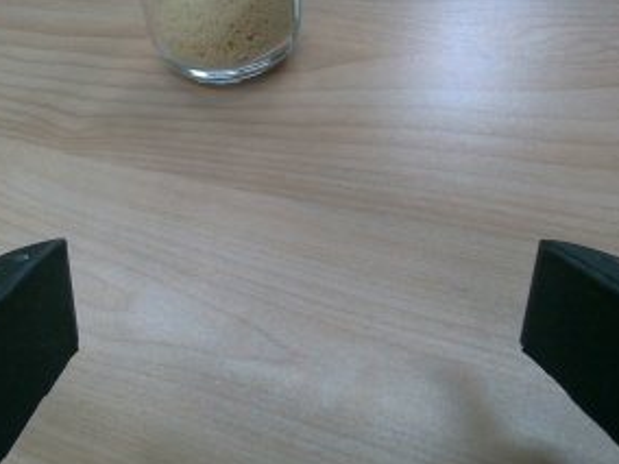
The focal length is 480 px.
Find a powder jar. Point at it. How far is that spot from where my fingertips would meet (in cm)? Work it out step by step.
Where the fingertips would meet: pixel (296, 251), depth ~ 11.2 cm
Powder jar: pixel (223, 7), depth ~ 15.8 cm
Ahead = object depth - fingertip depth = 15.8 - 11.2 = 4.6 cm
Right of the fingertips ~ -2.1 cm
Down from the fingertips ~ -7.9 cm
Distance = sqrt(ahead**2 + right**2 + down**2) = sqrt(4.6**2 + (-2.1)**2 + (-7.9)**2) = 9.4 cm
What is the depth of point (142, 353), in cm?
12.5
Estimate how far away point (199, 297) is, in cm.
13.3
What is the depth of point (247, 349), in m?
0.12
